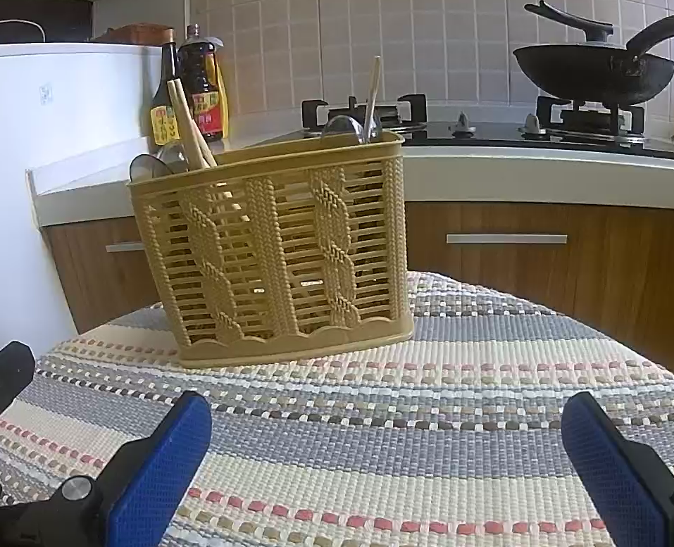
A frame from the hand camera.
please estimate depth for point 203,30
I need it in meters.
0.979 meters
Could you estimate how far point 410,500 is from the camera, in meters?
0.188 meters
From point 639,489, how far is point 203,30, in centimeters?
122.1 centimeters
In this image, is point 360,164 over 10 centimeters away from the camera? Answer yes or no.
yes
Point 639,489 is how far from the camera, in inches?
2.4 inches
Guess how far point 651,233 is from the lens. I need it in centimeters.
42.3 centimeters
